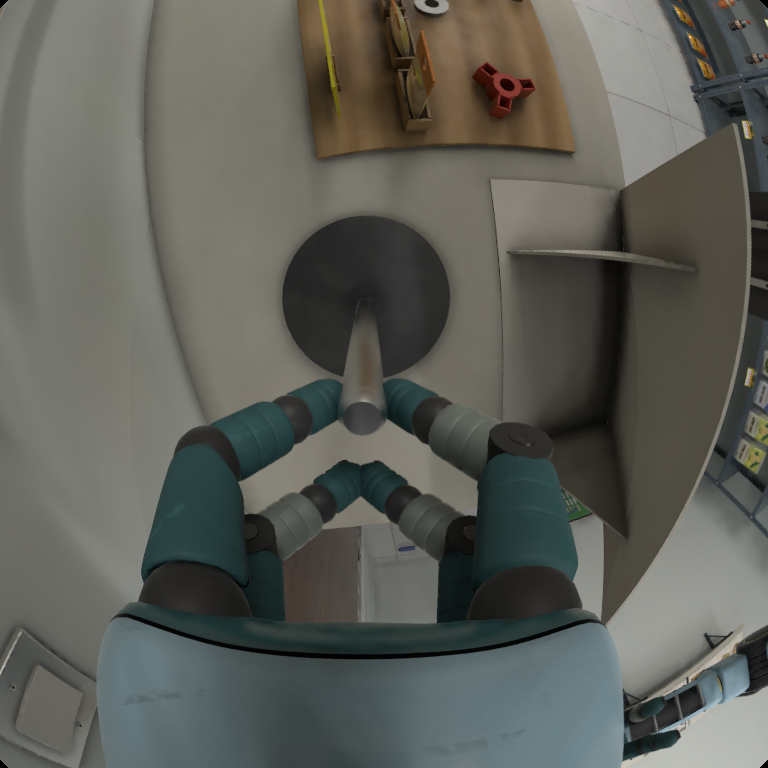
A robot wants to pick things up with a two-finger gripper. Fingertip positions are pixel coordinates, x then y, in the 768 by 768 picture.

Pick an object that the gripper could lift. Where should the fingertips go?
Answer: [[403, 63], [437, 74]]

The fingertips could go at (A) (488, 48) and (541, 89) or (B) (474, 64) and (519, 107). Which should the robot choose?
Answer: B

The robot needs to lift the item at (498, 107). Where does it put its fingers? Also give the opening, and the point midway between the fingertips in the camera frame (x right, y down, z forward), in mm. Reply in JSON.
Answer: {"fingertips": [[469, 66], [524, 108]], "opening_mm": 77, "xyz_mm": [124, -325, 232]}

